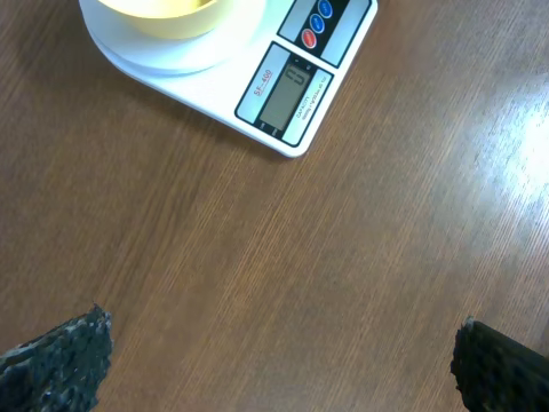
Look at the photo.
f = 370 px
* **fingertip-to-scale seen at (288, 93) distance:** 9.0 in
